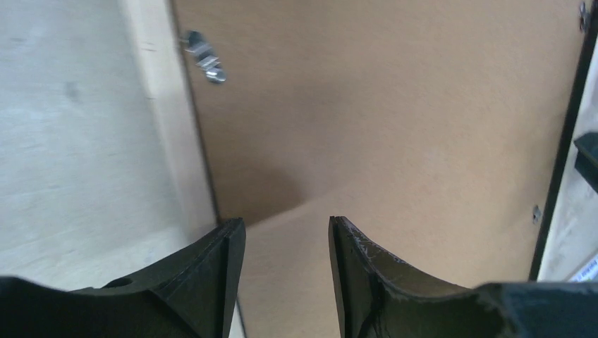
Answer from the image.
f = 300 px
Q1. Estimate the distance from the camera to point 413,96.
A1. About 18.4 centimetres from the camera.

Q2. Point 214,15 to point 332,209, how far?
A2. About 11.7 centimetres.

Q3. Is point 220,98 at a shallower depth than point 332,209?
A3. Yes

Q4. What's the length of the vector from point 51,294 to point 402,274?
A4. Roughly 7.1 centimetres in a straight line.

